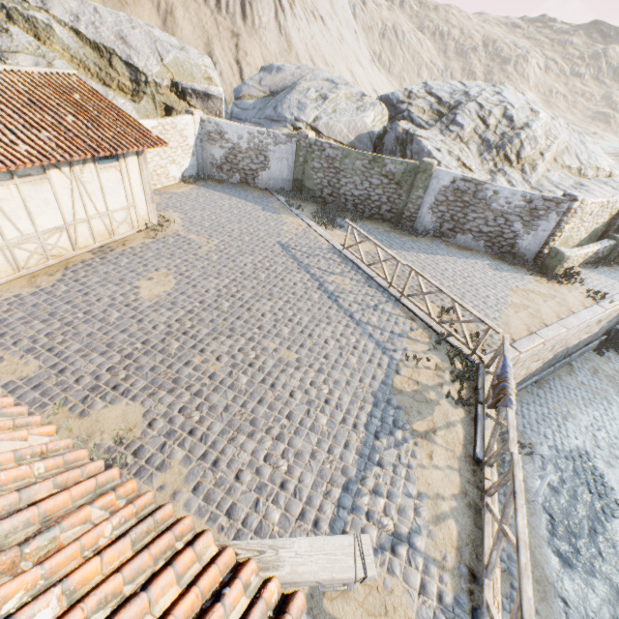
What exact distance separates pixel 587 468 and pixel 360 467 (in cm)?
955

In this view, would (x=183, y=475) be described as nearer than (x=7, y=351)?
Yes

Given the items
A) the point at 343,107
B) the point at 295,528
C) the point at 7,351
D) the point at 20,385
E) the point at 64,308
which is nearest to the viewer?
the point at 295,528

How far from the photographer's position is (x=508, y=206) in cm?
1354

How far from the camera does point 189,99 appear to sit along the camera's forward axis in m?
16.7

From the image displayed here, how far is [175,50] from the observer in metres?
17.8

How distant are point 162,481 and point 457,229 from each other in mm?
15178

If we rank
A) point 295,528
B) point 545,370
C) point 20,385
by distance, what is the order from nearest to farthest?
point 295,528 < point 20,385 < point 545,370

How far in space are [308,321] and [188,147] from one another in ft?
43.3

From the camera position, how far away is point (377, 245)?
1096 cm

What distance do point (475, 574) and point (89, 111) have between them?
14.8 metres

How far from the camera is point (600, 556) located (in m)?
8.19

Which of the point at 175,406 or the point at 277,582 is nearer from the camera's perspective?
the point at 277,582

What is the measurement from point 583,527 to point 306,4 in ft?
194

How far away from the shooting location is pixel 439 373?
8062 mm

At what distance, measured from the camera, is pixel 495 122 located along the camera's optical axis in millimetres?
19703

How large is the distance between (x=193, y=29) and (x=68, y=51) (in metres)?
22.9

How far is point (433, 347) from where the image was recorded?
877cm

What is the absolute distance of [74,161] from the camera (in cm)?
896

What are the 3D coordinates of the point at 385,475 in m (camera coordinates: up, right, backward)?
(-3.10, 1.42, -5.79)

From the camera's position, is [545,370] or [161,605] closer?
[161,605]

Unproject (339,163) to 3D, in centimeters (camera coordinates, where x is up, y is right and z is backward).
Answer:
(736, 154, -1565)

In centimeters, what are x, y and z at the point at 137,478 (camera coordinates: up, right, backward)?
(-282, -287, -518)
